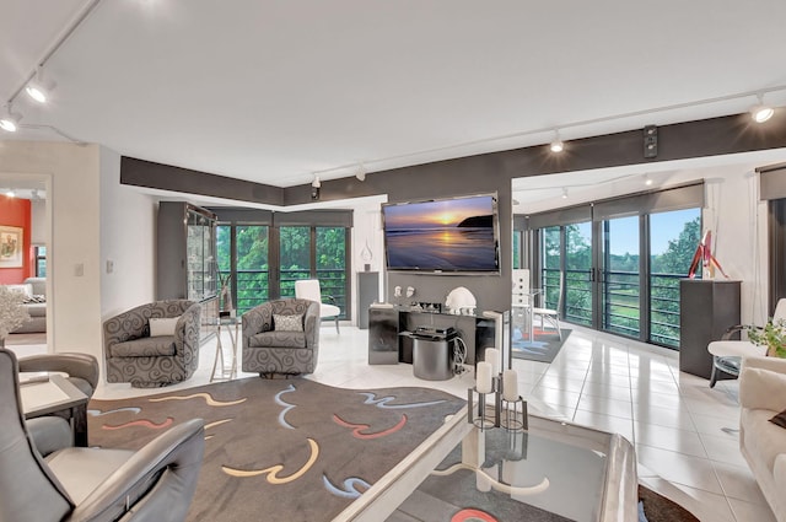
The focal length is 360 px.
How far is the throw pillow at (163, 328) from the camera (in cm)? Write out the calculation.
Opposite edges: (148, 321), (179, 319)
Actual size ~ 33.7 cm
Size in pixels = sqrt((179 - 148)**2 + (321 - 319)**2) = 31 px
Depth = focal length * actual size / size in pixels = 360 * 33.7 / 31 = 391.4 cm
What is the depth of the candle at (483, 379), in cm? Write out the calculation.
Opposite edges: (485, 361), (483, 393)
Actual size ~ 18.8 cm
Size in pixels = sqrt((485 - 483)**2 + (393 - 361)**2) = 32 px
Depth = focal length * actual size / size in pixels = 360 * 18.8 / 32 = 211.5 cm
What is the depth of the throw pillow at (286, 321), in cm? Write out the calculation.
Opposite edges: (273, 323), (303, 323)
Actual size ~ 35.2 cm
Size in pixels = 303 - 273 = 30 px
Depth = focal length * actual size / size in pixels = 360 * 35.2 / 30 = 422.4 cm
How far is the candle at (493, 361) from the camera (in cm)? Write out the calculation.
Opposite edges: (492, 347), (492, 376)
Actual size ~ 17.6 cm
Size in pixels = 376 - 347 = 29 px
Depth = focal length * actual size / size in pixels = 360 * 17.6 / 29 = 218.5 cm
